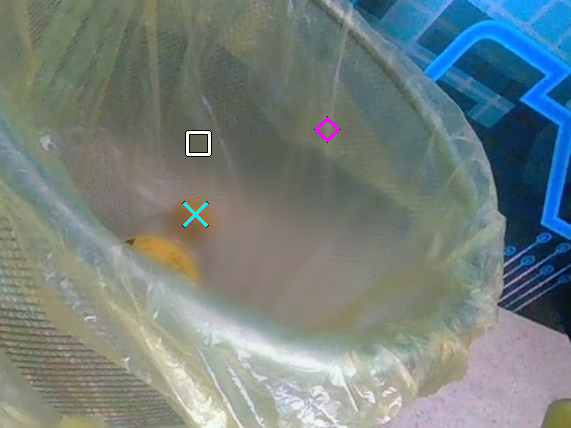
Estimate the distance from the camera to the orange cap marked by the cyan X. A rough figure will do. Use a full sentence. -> Measured from the camera, the orange cap marked by the cyan X is 17 inches away.
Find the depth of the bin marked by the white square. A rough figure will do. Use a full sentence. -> In this image, the depth of the bin marked by the white square is roughly 16 inches.
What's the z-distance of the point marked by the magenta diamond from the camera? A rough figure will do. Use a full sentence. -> The distance between the lens and the point marked by the magenta diamond is 15 inches.
